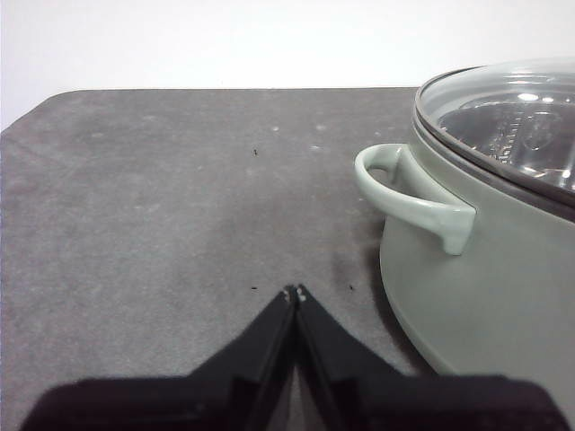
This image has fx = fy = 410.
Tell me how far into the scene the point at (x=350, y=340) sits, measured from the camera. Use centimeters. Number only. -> 9.3
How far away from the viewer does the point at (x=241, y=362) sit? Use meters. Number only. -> 0.084
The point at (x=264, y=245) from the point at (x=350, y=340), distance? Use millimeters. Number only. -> 260
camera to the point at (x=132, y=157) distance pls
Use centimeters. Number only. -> 49.1
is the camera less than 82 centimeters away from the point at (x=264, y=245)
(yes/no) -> Yes.
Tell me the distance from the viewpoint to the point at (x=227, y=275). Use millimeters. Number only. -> 318
